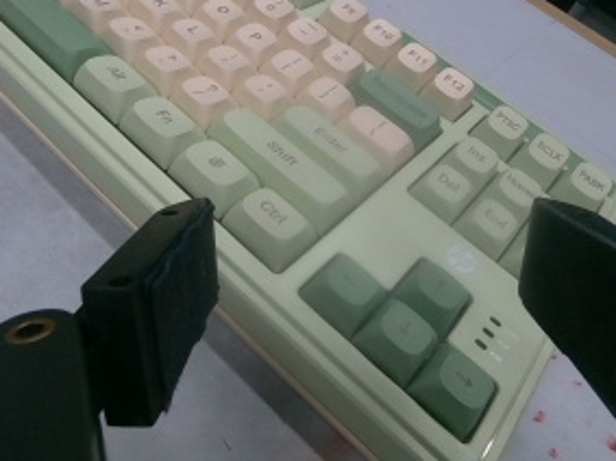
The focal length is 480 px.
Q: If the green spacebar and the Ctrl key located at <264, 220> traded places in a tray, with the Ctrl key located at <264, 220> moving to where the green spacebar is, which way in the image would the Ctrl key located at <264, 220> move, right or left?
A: Left.
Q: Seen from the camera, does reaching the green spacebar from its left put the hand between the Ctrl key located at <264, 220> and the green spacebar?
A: No.
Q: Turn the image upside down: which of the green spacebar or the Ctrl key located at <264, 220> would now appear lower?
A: The green spacebar.
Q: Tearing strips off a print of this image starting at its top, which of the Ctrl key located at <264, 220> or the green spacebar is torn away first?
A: The green spacebar.
